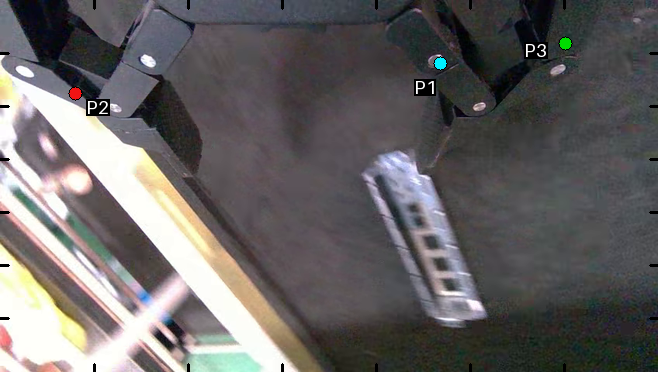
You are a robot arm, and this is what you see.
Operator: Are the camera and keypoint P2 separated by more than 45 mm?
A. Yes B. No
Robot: A. Yes
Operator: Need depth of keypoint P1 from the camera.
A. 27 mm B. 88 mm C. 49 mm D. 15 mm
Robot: B. 88 mm
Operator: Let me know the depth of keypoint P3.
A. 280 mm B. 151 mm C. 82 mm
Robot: C. 82 mm
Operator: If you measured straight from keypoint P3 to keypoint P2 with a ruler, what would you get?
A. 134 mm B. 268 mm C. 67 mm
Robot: A. 134 mm
